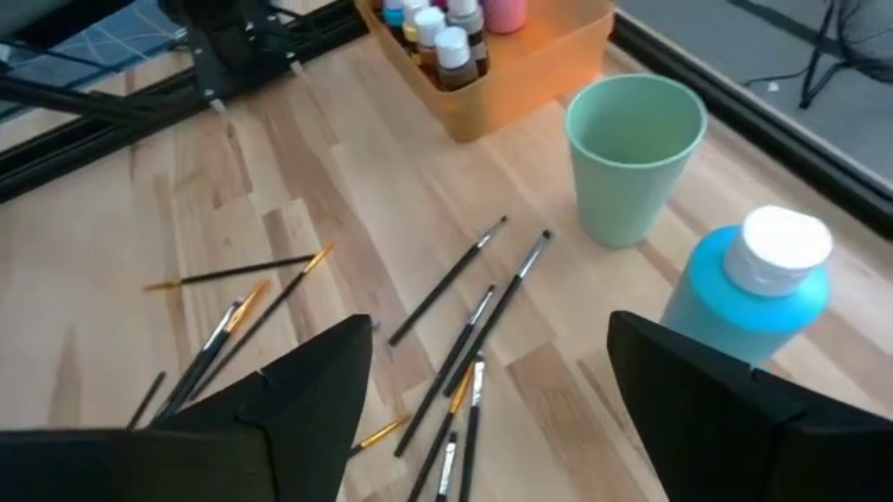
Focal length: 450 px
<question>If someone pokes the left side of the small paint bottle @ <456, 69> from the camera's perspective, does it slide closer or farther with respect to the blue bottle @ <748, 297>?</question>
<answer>Closer</answer>
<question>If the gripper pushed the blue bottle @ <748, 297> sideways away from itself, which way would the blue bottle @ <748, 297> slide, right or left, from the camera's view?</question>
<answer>Right</answer>
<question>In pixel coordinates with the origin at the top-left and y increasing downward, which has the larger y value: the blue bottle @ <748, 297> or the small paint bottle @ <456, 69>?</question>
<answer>The blue bottle</answer>
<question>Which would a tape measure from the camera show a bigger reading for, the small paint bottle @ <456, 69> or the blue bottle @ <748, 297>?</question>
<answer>The small paint bottle</answer>
